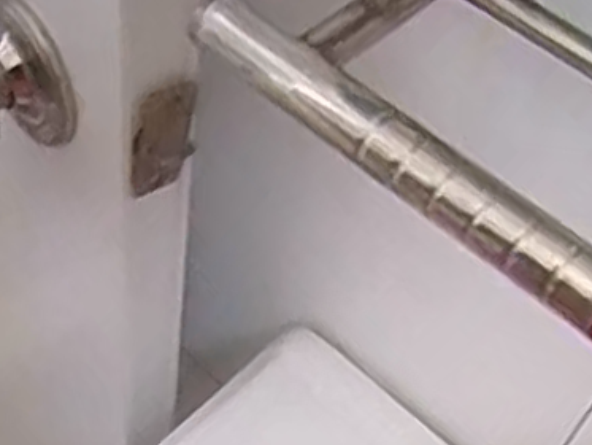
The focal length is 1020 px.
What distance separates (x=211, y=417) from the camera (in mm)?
550

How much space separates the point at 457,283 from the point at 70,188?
0.766m

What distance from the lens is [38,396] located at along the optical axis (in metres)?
1.280

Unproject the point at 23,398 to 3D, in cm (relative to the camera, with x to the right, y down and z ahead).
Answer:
(-34.7, 22.2, 127.2)

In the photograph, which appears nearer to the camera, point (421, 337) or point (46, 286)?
point (421, 337)

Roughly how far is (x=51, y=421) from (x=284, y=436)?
81.9cm

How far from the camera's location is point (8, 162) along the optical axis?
3.874 ft

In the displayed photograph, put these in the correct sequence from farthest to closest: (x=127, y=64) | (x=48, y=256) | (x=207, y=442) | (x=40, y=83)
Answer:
1. (x=48, y=256)
2. (x=207, y=442)
3. (x=40, y=83)
4. (x=127, y=64)

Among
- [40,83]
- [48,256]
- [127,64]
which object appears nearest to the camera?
[127,64]

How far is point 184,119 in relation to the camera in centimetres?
41.2

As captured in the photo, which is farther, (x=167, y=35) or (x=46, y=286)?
(x=46, y=286)

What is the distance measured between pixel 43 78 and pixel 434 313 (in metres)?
0.256

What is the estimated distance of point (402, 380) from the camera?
0.585 metres

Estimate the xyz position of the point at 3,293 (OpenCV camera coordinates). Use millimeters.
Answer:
(-360, 87, 1240)

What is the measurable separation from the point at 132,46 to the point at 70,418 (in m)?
1.005

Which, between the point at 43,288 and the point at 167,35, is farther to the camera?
the point at 43,288

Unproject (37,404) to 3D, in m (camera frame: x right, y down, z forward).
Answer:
(-0.330, 0.232, 1.280)

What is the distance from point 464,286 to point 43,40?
0.260 meters

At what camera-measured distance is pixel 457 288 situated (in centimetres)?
55.3

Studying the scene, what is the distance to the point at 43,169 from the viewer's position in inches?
47.29

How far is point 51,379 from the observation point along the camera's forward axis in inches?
50.43

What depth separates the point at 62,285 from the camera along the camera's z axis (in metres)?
1.264
